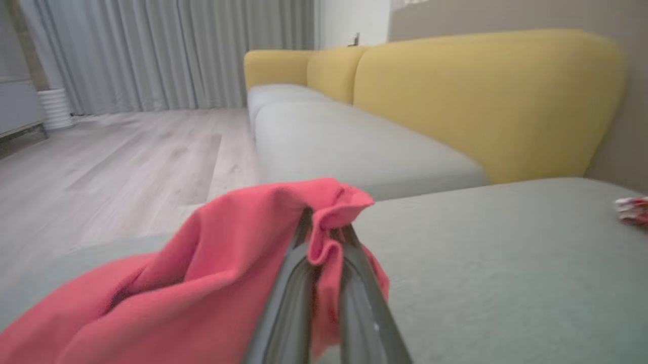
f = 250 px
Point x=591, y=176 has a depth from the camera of 69.8 centimeters.
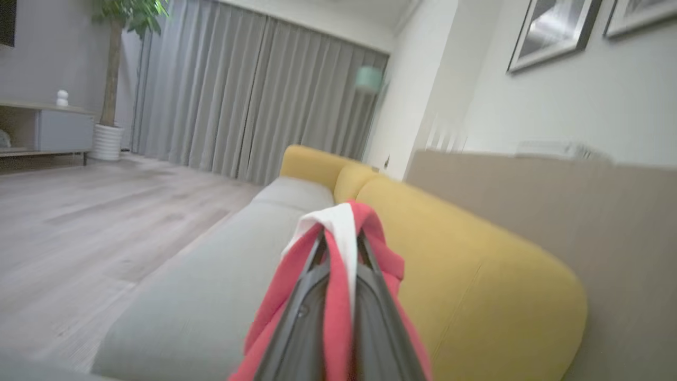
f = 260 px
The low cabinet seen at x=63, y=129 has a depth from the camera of 202.8 centimeters.
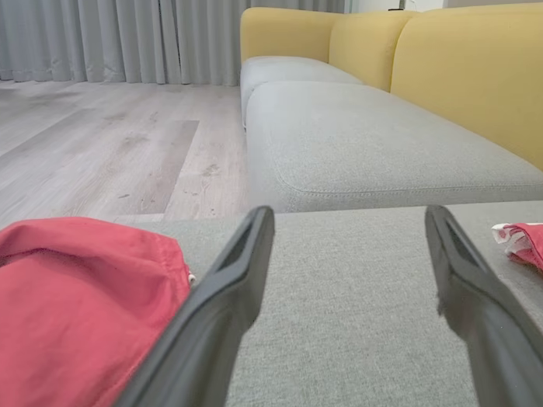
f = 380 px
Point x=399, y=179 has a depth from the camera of 61.5 centimeters.
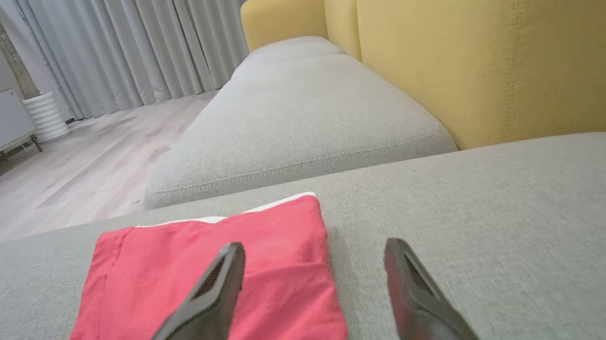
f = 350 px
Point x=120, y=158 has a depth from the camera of 209.2 centimeters.
